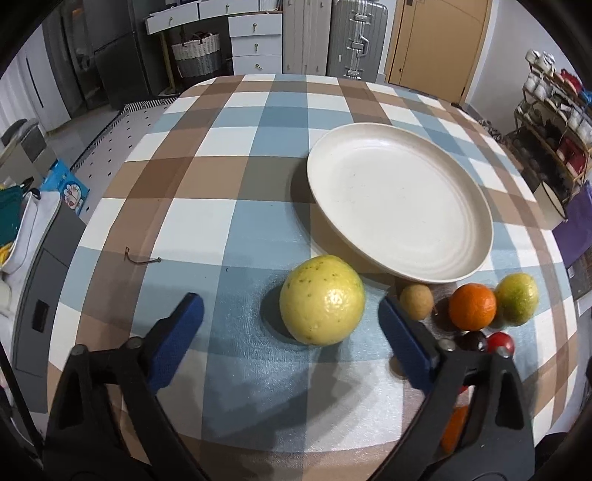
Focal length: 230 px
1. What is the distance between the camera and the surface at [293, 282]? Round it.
12cm.
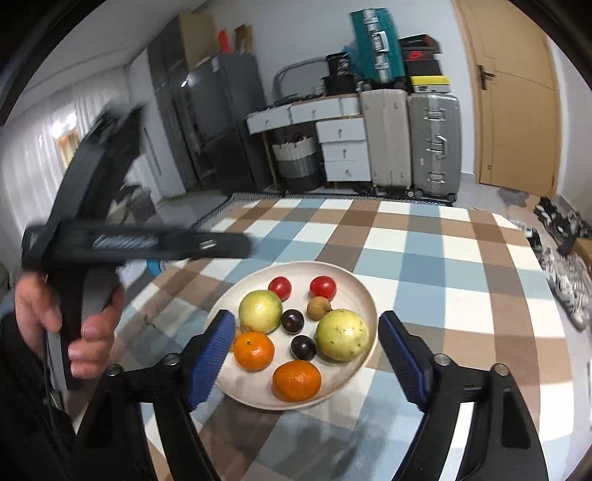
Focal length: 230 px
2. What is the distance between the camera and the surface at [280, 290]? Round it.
28cm.
